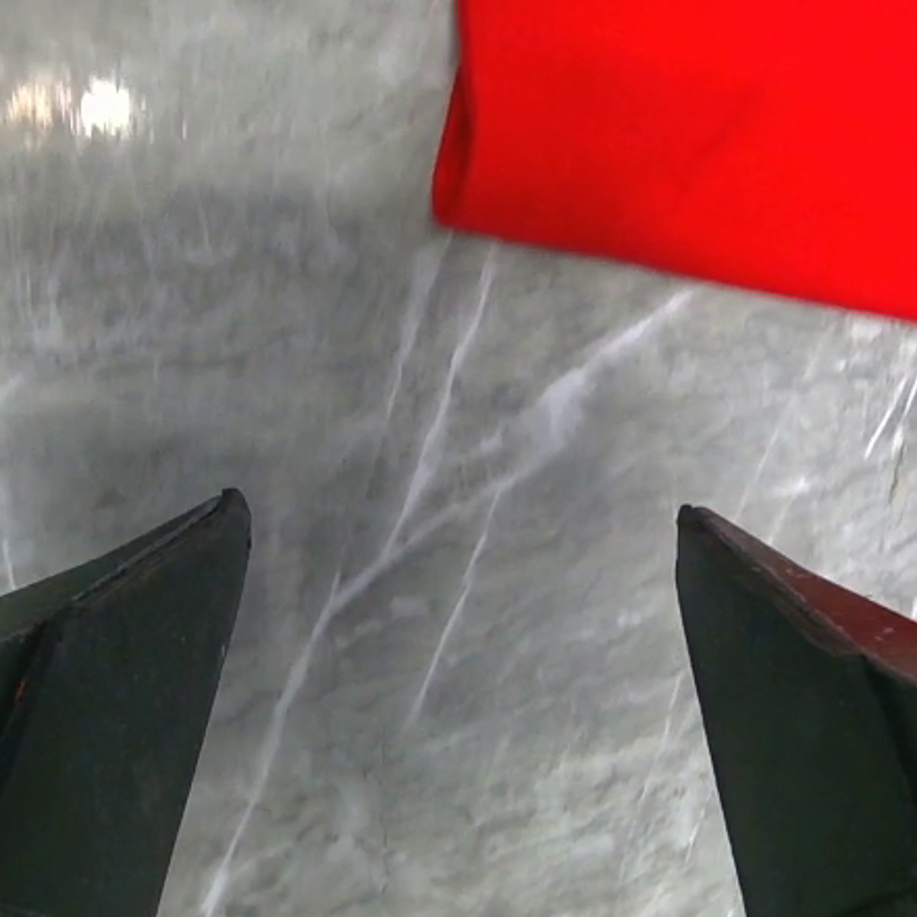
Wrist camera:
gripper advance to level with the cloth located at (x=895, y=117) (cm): 10.0
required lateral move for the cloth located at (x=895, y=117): right
